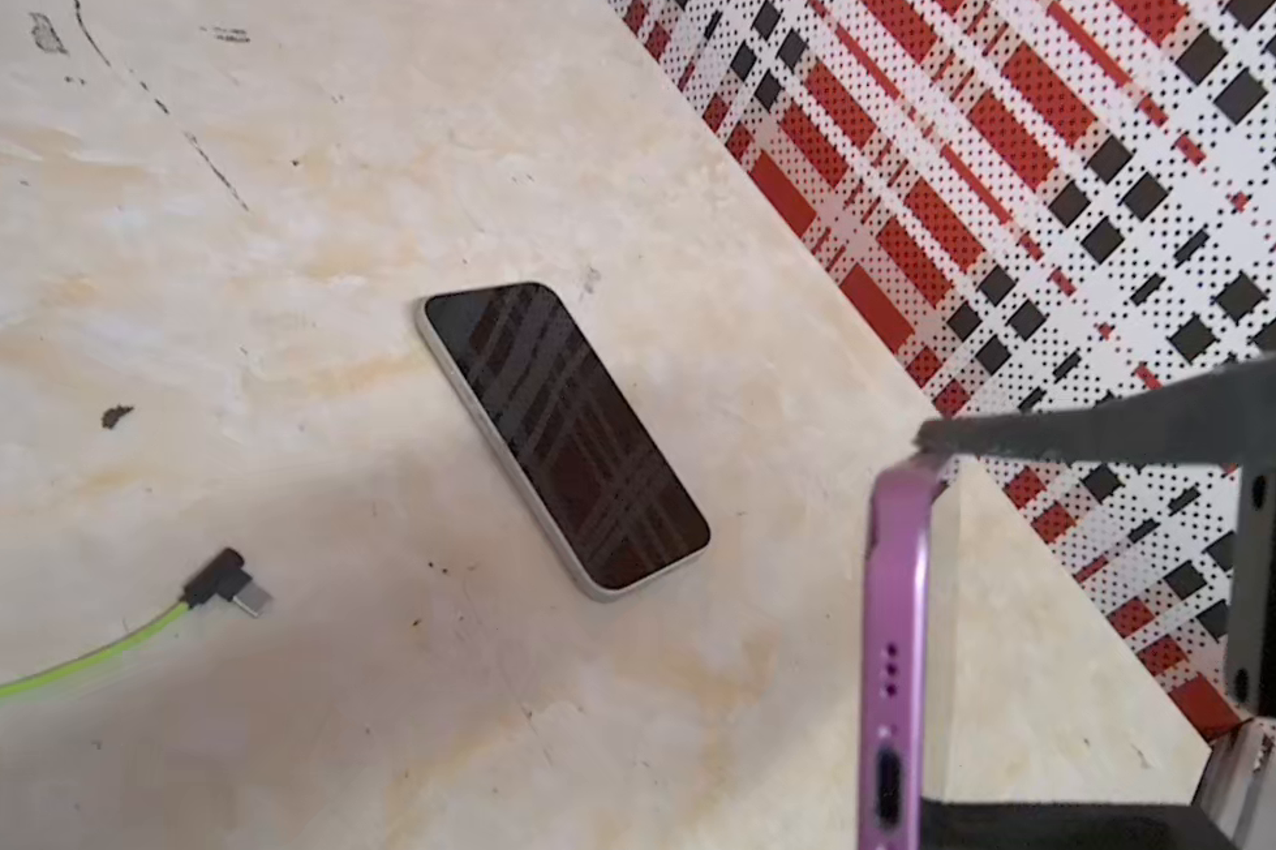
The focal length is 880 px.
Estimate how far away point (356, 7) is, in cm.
48.7
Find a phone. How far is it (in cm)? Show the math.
Position in the image: (605, 492)
Opposite edges: (472, 289), (658, 577)
Size in pixels = √((658 − 472)² + (577 − 289)²) = 343 px
Actual size ≈ 14.9 cm
Depth = focal length × actual size / size in pixels = 880 × 14.9 / 343 = 38.2 cm
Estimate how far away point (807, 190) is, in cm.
67.7
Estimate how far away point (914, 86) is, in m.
0.606
